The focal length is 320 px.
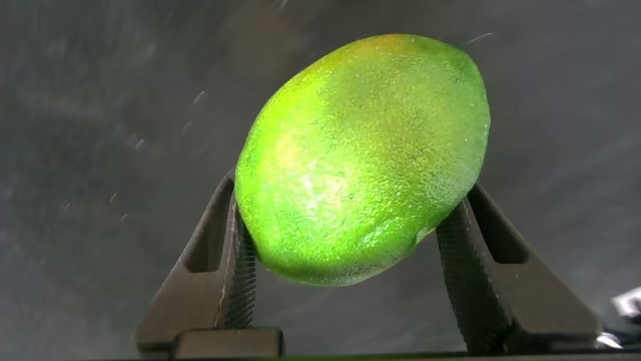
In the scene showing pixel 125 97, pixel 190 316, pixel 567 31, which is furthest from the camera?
pixel 567 31

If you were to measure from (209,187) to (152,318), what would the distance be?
0.113 metres

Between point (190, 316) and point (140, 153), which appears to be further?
point (140, 153)

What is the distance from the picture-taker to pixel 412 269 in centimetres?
21.7

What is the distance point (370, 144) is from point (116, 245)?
174 mm

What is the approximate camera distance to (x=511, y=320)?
0.067 m

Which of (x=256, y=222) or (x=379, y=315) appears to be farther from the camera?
(x=379, y=315)

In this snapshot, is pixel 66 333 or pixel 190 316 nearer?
pixel 190 316

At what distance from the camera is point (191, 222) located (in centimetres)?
18.5

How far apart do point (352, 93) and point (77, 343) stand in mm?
242

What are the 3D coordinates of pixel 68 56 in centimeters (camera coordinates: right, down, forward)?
(-10.7, -5.4, 14.0)

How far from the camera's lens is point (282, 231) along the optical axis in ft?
0.250

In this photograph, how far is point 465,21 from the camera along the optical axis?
16.0cm

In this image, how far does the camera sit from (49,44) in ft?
0.452

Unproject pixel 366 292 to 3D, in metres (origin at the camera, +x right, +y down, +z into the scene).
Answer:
(0.035, 0.076, 0.218)

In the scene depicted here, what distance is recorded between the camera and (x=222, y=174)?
177 mm

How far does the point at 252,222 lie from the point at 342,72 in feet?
0.140

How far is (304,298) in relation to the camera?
8.32 inches

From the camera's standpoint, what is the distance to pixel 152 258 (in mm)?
191

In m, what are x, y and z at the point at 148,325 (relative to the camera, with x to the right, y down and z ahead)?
(-0.036, 0.031, 0.069)

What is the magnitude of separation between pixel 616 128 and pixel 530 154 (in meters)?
0.060

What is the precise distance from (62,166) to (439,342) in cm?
27.9

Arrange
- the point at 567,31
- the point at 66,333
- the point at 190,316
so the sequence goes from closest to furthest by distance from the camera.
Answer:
the point at 190,316 < the point at 567,31 < the point at 66,333
